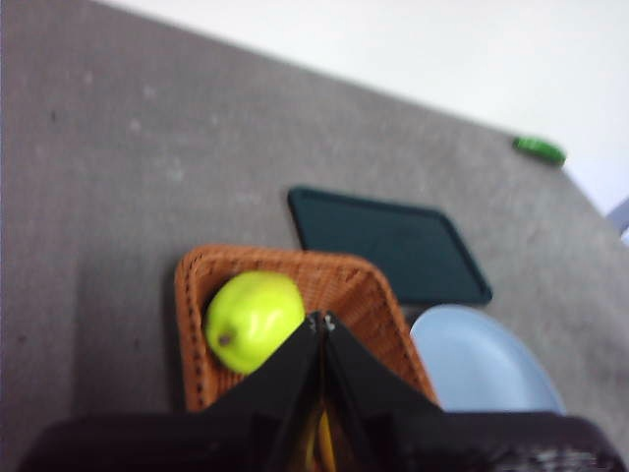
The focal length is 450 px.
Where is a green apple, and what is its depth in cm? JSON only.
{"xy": [257, 310], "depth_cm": 31.2}
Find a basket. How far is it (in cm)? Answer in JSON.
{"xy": [344, 284], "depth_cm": 42.7}
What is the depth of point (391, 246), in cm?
56.6
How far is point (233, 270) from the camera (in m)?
0.369
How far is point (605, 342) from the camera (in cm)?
67.1
